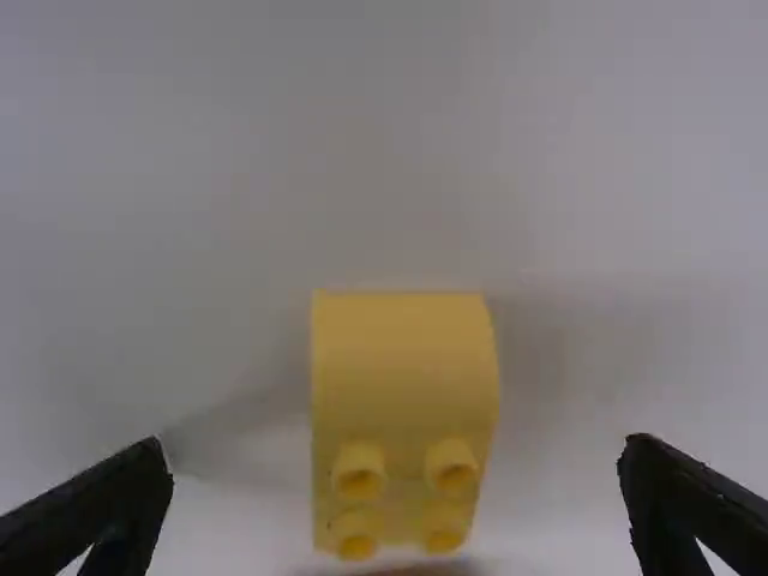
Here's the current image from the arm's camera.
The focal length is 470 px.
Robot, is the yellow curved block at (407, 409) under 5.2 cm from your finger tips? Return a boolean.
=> True
